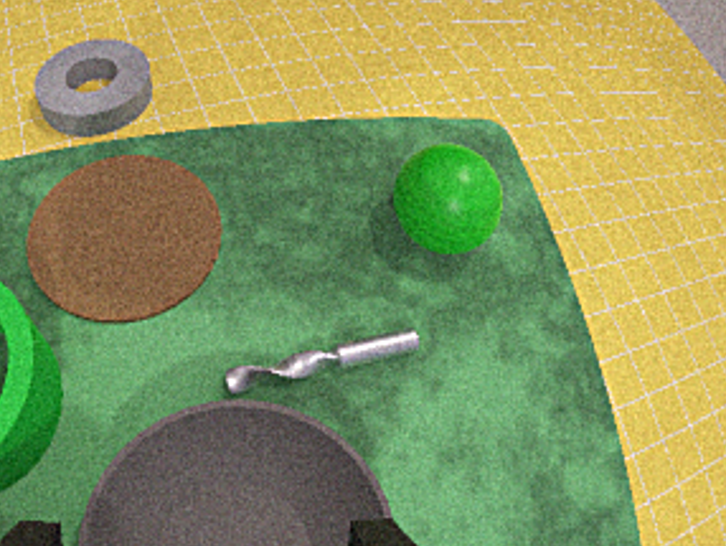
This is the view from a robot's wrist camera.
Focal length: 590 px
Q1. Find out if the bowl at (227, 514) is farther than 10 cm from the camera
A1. Yes

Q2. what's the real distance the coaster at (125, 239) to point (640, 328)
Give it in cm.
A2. ~29.9 cm

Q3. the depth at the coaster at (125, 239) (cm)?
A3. ~27.9 cm

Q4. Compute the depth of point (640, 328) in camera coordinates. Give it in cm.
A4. ~33.6 cm

